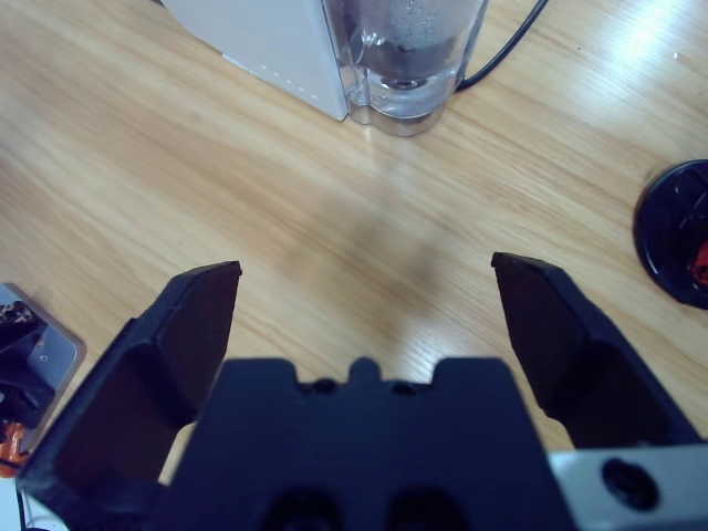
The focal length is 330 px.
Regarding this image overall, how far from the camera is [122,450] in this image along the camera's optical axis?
2.58 inches

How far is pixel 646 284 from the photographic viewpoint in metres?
0.238

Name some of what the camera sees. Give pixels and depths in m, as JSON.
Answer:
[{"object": "black round stand", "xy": [677, 232], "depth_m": 0.229}]

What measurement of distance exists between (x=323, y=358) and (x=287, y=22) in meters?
0.219

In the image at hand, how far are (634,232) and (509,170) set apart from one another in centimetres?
10.2

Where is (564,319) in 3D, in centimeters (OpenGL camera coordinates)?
(4.9, -0.9, -8.0)

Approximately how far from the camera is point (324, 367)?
25.4 centimetres

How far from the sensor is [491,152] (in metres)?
0.256

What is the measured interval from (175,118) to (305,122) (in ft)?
0.381

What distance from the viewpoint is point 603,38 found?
255 millimetres

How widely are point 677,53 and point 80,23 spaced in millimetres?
533

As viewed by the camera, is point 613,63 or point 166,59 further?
point 166,59

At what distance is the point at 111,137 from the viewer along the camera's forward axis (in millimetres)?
288

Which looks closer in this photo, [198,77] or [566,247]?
[566,247]

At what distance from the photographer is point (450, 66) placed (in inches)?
8.01

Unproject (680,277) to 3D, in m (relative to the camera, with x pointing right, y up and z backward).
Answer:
(0.225, 0.003, -0.227)

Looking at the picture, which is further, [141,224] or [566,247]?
[141,224]

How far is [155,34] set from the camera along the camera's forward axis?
0.293 meters
